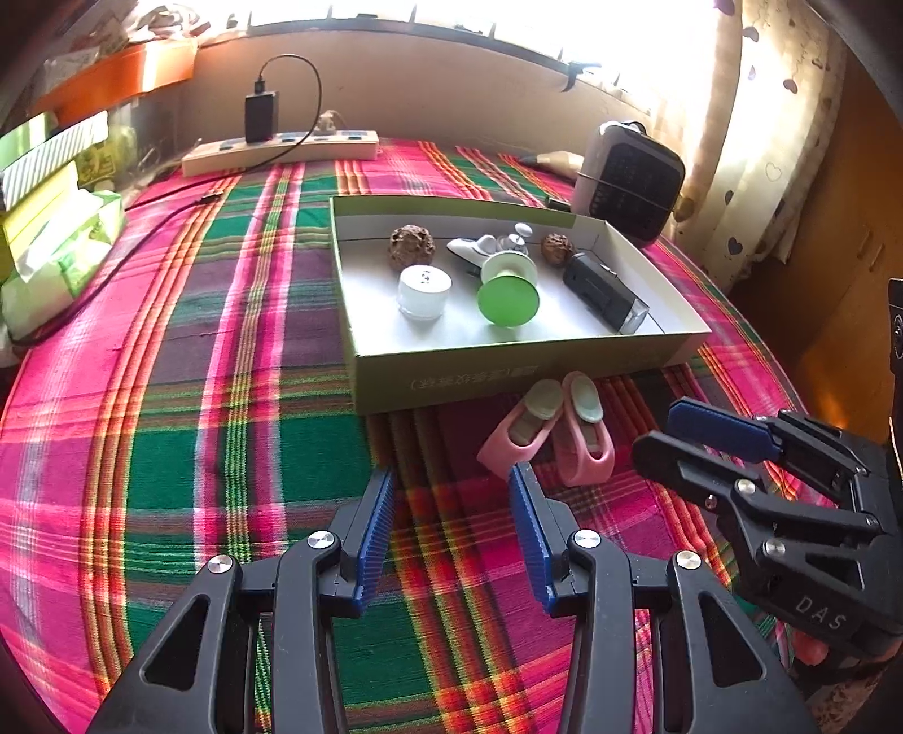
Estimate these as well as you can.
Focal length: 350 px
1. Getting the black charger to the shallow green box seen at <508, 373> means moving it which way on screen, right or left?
right
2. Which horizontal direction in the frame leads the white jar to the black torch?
right
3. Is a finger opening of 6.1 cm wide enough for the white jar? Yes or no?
yes
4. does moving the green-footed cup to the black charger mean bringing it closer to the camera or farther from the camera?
farther
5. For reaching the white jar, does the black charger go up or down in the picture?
down
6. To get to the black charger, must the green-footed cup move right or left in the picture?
left
